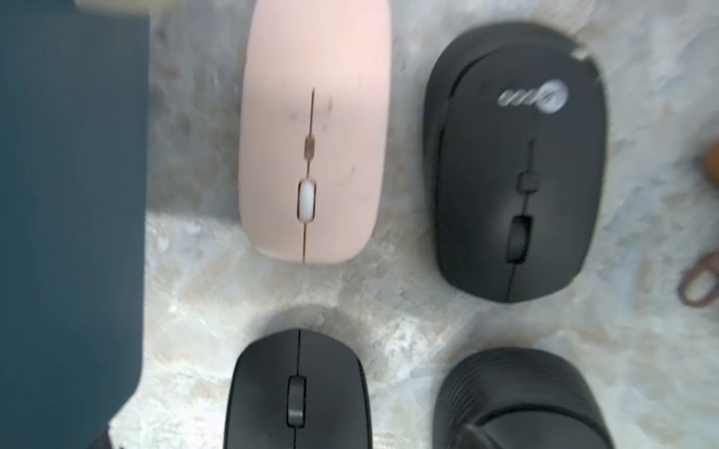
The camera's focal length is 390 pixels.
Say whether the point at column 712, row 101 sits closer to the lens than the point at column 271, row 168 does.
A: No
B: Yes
A: No
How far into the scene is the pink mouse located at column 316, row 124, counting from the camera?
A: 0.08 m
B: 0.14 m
B: 0.14 m
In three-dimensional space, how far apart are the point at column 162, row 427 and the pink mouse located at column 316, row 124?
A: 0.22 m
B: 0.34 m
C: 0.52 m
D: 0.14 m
D: 0.14 m
